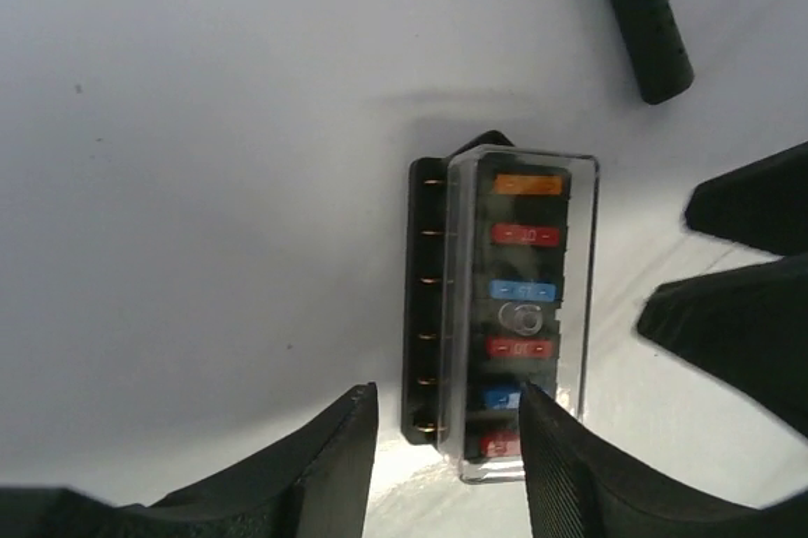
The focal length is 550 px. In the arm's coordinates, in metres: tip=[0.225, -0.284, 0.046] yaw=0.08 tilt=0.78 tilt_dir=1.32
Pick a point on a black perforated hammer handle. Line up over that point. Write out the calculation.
Black perforated hammer handle: at (660, 60)
Going straight down, the gripper lands at: (401, 368)
Error right in the image ~ 0.088 m
Error up in the image ~ 0.100 m
Image right, in the arm's axes = (cos(yaw), sin(yaw)) = (cos(0.08), sin(0.08)) = (0.997, 0.080)
Image up, in the arm's axes = (-sin(yaw), cos(yaw)) = (-0.080, 0.997)
Move = error right * image right + error up * image up = 0.088 * (0.997, 0.080) + 0.100 * (-0.080, 0.997) = (0.080, 0.107) m
Goal = tip + move = (0.225, -0.284) + (0.080, 0.107) = (0.305, -0.177) m
Length of the move = sqrt(0.080**2 + 0.107**2) = 0.134 m
Lined up before the move (within 0.02 m)? 0.134 >= 0.02, so no
